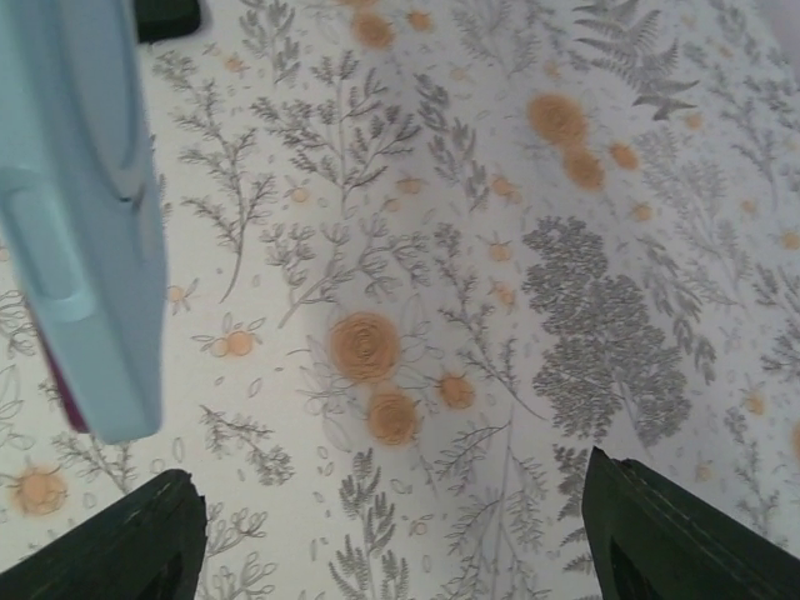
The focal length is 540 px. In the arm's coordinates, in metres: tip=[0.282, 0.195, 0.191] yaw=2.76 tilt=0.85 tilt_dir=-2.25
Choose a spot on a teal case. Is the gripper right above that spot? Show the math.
Teal case: at (29, 56)
Where the gripper would land: (294, 500)
Offset right in the image ≈ -0.061 m
Offset up in the image ≈ 0.053 m
Image right, in the arm's axes = (cos(yaw), sin(yaw)) = (cos(2.76), sin(2.76)) = (-0.928, 0.372)
Image up, in the arm's axes = (-sin(yaw), cos(yaw)) = (-0.372, -0.928)
Move = offset right × image right + offset up × image up = -0.061 × (-0.928, 0.372) + 0.053 × (-0.372, -0.928) = (0.037, -0.072) m
Target = tip + move = (0.282, 0.195) + (0.037, -0.072) = (0.319, 0.123) m
Distance to move = √(0.037² + (-0.072)²) = 0.081 m
Lined up (within 0.02 m)? 0.081 ≥ 0.02, so no
